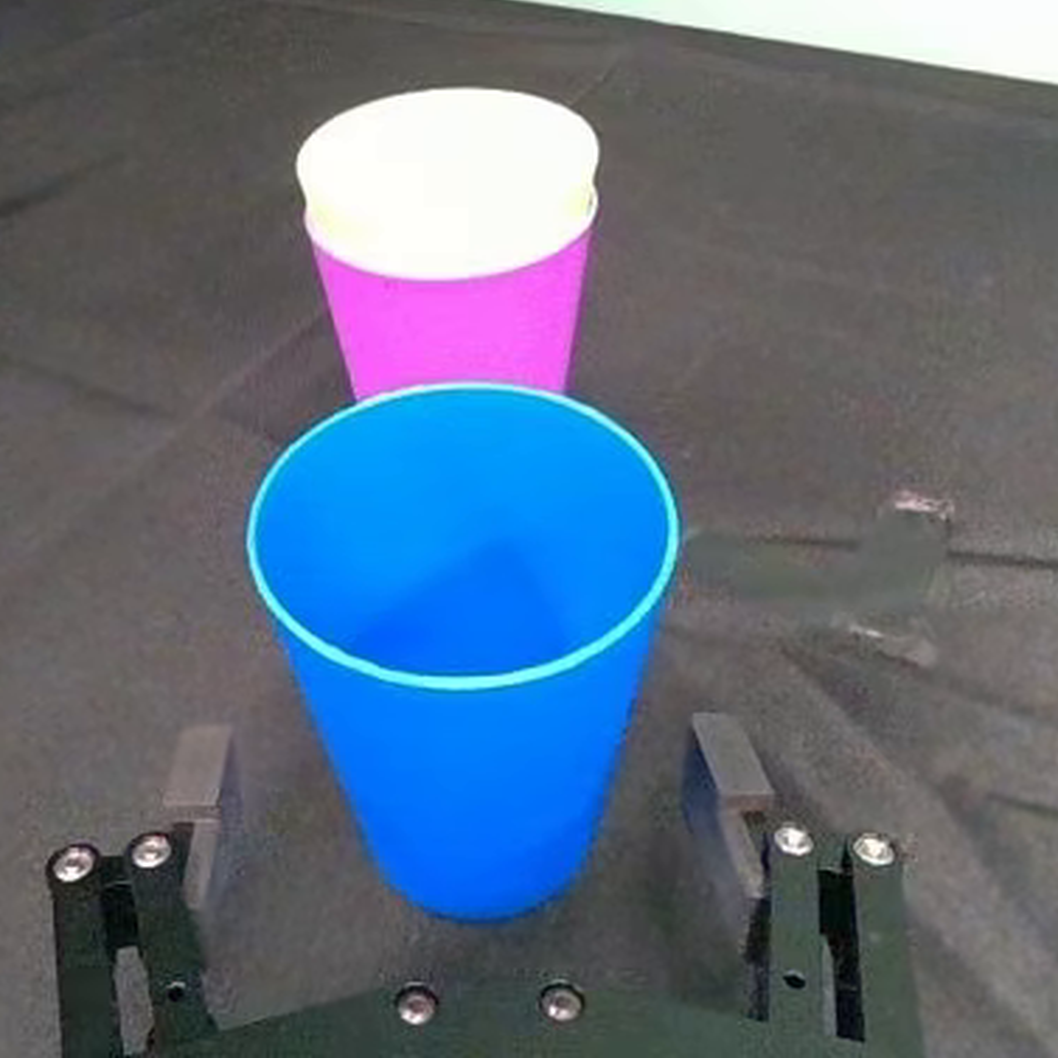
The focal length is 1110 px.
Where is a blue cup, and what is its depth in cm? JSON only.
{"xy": [464, 545], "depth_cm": 20.7}
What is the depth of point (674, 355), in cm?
32.6
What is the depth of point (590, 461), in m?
0.182
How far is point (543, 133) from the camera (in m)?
0.237
